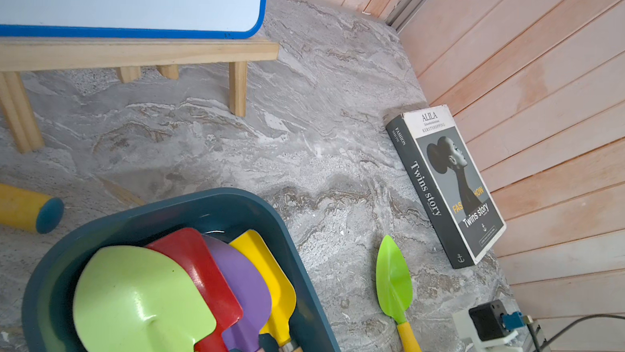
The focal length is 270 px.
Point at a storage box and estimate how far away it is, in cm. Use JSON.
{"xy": [466, 220], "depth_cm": 47.0}
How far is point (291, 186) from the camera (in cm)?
33.2
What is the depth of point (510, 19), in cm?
51.4
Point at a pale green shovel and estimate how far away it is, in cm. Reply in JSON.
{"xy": [392, 272], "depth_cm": 37.5}
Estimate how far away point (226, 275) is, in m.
0.23
